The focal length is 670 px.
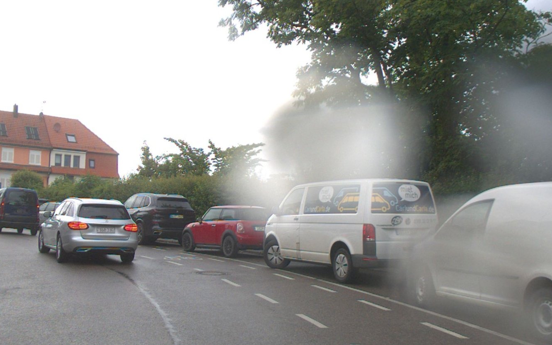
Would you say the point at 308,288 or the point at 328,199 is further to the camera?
the point at 328,199

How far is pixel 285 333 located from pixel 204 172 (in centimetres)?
2857

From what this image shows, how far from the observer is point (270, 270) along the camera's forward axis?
1585cm

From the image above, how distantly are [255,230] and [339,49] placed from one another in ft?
17.5

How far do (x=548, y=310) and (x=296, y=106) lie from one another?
18.8 m

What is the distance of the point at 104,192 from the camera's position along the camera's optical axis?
125ft

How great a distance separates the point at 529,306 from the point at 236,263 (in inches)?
405

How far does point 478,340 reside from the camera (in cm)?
797

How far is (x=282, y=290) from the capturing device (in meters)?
12.2

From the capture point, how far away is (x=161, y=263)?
16760 mm

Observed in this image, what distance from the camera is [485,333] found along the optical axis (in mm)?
8371

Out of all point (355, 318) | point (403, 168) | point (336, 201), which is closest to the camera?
point (355, 318)

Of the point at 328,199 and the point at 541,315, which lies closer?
the point at 541,315

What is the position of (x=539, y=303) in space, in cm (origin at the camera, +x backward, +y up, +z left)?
(-781, -144, -304)

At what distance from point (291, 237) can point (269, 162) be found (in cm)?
2069

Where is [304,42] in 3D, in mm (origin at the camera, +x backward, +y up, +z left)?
(-17946, 3310, -756)

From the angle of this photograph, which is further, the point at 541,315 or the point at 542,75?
the point at 542,75

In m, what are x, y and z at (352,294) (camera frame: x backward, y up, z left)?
(-11.90, -2.06, -1.37)

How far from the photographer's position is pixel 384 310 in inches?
397

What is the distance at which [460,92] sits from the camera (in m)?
17.6

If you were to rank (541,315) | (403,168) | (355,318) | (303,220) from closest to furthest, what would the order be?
(541,315) → (355,318) → (303,220) → (403,168)

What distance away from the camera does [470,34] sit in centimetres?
1525

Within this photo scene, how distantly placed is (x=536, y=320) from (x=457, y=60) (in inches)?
383
